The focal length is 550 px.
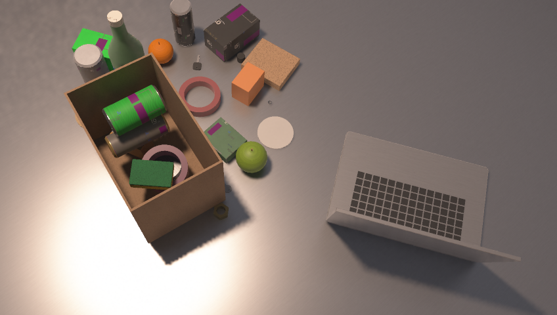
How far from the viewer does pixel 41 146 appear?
4.265ft

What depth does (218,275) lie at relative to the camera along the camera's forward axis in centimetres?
120.0

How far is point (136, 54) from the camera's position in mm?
1192

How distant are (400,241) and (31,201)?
846mm

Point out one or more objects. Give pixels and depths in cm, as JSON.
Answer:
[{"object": "box", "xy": [224, 139], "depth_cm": 130.9}, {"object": "can", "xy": [90, 62], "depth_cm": 126.4}, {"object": "coaster", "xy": [275, 132], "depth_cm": 135.1}]

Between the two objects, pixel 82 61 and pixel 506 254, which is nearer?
pixel 506 254

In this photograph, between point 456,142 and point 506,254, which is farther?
point 456,142

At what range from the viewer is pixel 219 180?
1.15 meters

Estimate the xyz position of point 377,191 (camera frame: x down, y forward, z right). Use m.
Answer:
(0.080, 1.295, 0.235)

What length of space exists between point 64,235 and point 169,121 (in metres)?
0.36

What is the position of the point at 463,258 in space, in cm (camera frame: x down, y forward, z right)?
(23.2, 124.7, 42.3)

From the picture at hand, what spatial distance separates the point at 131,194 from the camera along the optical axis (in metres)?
1.26

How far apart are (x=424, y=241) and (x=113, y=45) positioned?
2.535 ft

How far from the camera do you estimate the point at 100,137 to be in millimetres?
1316

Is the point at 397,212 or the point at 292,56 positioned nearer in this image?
the point at 397,212

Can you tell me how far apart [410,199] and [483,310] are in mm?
291

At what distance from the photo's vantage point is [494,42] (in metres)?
1.52

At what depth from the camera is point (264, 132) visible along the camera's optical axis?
1.35 metres
